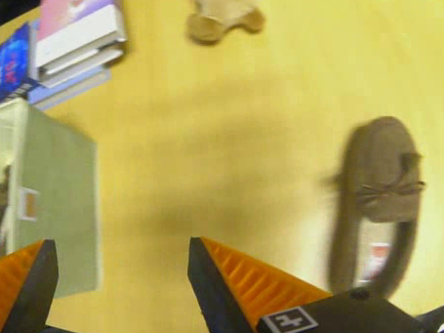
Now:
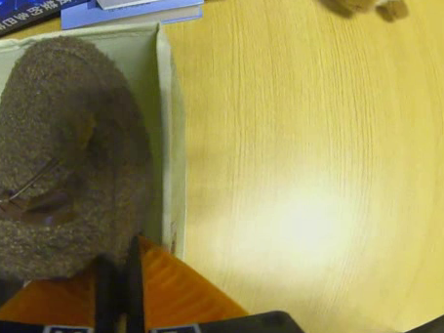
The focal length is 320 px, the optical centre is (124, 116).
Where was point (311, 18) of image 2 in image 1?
[184, 54]
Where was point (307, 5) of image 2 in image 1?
[182, 45]
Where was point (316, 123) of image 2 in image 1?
[186, 135]
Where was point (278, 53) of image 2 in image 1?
[158, 90]
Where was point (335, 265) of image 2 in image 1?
hidden
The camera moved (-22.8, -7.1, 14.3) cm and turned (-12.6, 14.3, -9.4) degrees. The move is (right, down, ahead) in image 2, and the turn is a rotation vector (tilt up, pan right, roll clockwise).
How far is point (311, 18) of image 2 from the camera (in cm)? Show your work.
Same point in image 1: (184, 54)
Lens distortion: too large to triangulate
Depth by eye: about 32.8 cm
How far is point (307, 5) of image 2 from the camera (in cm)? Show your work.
Same point in image 1: (182, 45)
Lens distortion: too large to triangulate
Depth by eye: about 33.3 cm
